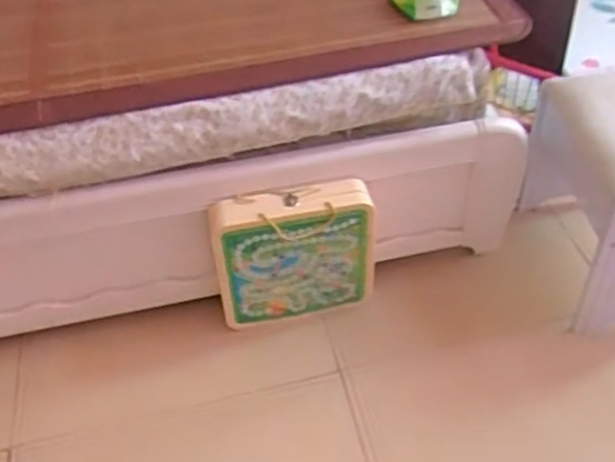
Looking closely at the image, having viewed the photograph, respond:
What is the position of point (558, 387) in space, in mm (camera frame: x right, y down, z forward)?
(488, 305, 1329)

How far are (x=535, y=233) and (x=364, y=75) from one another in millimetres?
614

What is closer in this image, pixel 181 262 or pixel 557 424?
pixel 557 424

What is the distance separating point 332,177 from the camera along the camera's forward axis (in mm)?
1353

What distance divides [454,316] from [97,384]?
2.423 ft

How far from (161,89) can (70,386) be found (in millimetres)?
592

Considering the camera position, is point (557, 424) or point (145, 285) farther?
point (145, 285)

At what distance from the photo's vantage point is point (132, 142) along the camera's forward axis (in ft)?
3.988

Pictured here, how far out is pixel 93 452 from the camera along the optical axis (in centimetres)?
127.4

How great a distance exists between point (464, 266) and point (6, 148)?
0.964m

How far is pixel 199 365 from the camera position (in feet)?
4.645

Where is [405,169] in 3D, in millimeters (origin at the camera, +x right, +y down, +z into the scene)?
(196, -123, 1360)

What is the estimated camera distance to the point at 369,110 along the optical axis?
1302 mm

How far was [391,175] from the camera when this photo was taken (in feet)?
4.463

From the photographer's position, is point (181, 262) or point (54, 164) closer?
point (54, 164)

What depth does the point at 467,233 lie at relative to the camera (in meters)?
1.568

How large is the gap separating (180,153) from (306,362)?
48.4 cm

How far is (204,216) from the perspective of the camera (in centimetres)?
134.0

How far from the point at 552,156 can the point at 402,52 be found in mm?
475

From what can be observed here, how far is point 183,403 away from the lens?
4.463ft

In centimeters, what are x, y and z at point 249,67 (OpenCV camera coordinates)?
(-11.2, -31.9, 134.2)
